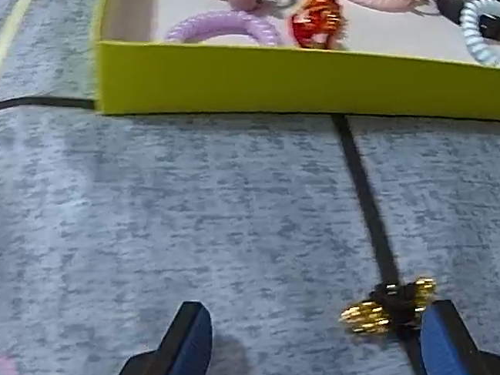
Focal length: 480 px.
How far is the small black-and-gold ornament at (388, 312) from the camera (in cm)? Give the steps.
Actual size ≈ 1.7 cm
Opposite edges: (388, 282), (388, 336)
Apparent size = 336 − 282 = 54 px
Distance from the camera = focal length × actual size / apparent size = 480 × 1.7 / 54 = 15.1 cm
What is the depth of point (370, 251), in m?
0.16
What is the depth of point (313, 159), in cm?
17.9
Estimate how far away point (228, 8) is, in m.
0.23
